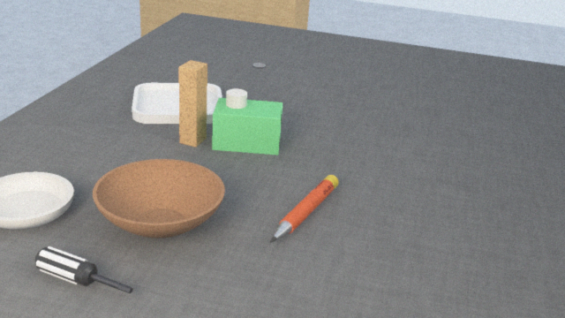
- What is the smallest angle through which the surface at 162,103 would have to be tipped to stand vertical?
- roughly 90 degrees
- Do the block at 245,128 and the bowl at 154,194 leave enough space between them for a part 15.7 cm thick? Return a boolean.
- false
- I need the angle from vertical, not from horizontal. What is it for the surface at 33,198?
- roughly 90 degrees
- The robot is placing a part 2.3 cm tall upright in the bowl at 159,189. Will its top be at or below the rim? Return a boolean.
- true
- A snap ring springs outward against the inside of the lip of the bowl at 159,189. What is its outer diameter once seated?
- roughly 10.6 cm
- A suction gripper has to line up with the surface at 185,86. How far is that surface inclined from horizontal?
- roughly 90 degrees
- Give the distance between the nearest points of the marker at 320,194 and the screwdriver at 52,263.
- roughly 12.5 cm
